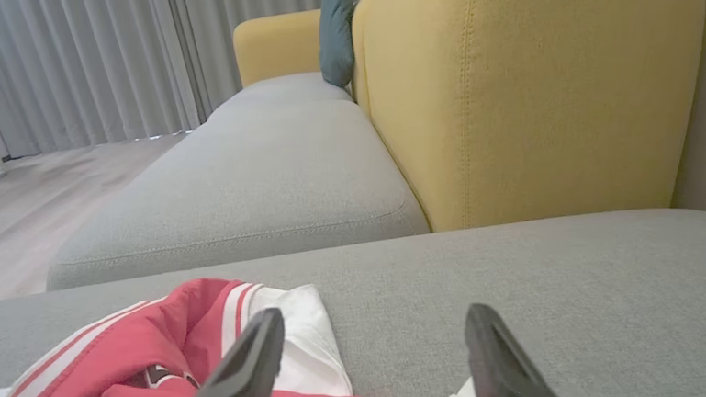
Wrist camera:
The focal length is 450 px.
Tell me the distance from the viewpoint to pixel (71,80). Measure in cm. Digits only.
360

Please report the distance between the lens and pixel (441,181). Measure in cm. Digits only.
62

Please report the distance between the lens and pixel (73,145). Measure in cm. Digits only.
375

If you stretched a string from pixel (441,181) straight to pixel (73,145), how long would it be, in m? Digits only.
3.91

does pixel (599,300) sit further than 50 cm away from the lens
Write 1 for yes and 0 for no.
0

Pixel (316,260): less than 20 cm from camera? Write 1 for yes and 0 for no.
0

